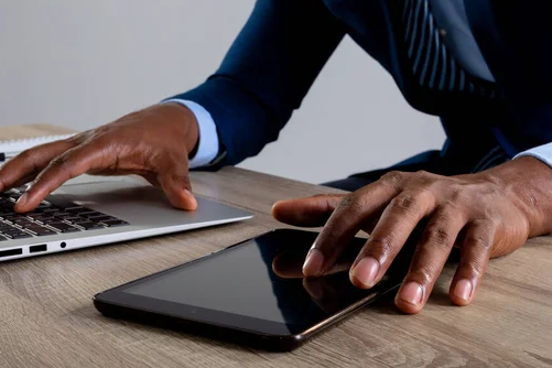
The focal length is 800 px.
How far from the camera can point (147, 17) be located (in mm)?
3309

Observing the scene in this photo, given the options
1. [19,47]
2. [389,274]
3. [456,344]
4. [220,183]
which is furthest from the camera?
[19,47]

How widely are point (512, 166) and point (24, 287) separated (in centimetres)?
47

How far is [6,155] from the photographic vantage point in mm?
1122

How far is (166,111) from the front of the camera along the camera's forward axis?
3.48 feet

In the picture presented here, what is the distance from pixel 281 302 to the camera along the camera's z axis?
0.54 meters

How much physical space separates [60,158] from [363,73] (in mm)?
2931

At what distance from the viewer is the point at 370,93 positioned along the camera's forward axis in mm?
3670

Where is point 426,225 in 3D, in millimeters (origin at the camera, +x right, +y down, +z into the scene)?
(120, 33, 635)

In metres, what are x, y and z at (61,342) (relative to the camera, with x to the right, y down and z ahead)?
(-0.13, 0.10, 0.50)

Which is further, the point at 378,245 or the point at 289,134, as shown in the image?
the point at 289,134

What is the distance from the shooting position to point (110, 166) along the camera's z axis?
91 centimetres

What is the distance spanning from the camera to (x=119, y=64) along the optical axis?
3.32 meters

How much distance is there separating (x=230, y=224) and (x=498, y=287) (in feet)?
0.94

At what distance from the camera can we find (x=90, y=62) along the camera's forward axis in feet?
10.7

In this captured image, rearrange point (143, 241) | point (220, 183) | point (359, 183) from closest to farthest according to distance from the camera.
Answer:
point (143, 241), point (220, 183), point (359, 183)

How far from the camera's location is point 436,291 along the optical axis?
604mm

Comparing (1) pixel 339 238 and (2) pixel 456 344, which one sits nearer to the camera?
(2) pixel 456 344

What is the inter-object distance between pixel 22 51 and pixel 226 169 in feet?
7.63

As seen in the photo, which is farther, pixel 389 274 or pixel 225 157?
pixel 225 157

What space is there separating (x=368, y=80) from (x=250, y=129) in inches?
97.6

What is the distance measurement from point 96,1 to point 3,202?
8.41 ft

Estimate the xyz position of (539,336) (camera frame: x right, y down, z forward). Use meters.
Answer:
(0.17, 0.10, 0.52)
